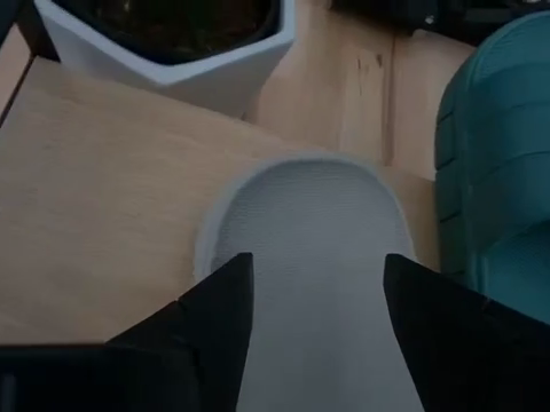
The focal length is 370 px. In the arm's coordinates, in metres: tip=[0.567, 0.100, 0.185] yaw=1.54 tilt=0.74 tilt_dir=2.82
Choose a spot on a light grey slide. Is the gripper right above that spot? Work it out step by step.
Light grey slide: pixel (313, 245)
Where the gripper would land: (293, 288)
Offset right in the image ≈ 0.008 m
Offset up in the image ≈ 0.016 m
Image right, in the arm's axes = (cos(yaw), sin(yaw)) = (cos(1.54), sin(1.54)) = (0.031, 1.000)
Image up, in the arm's axes = (-sin(yaw), cos(yaw)) = (-1.000, 0.031)
Move = offset right × image right + offset up × image up = 0.008 × (0.031, 1.000) + 0.016 × (-1.000, 0.031) = (-0.016, 0.008) m
Target = tip + move = (0.567, 0.100) + (-0.016, 0.008) = (0.551, 0.108) m
Length of the move = √((-0.016)² + 0.008²) = 0.018 m
Lined up (within 0.02 m)? 0.018 < 0.02, so yes
